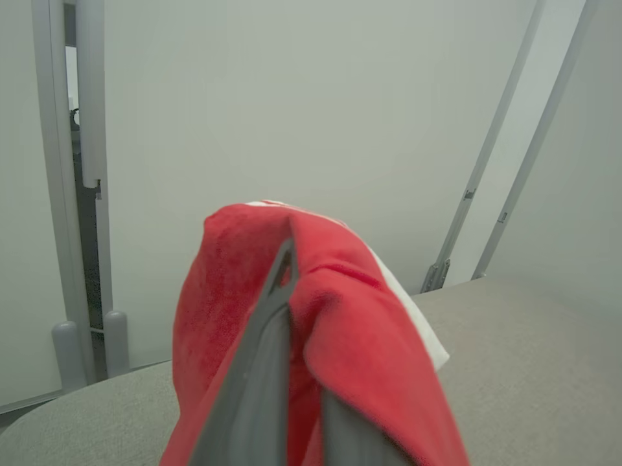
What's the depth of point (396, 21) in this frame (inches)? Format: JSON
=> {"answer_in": 24.6}
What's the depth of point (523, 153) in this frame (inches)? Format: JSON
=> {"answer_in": 35.6}
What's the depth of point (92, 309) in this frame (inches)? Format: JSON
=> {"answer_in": 22.3}
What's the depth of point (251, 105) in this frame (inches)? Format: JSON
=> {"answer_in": 21.7}
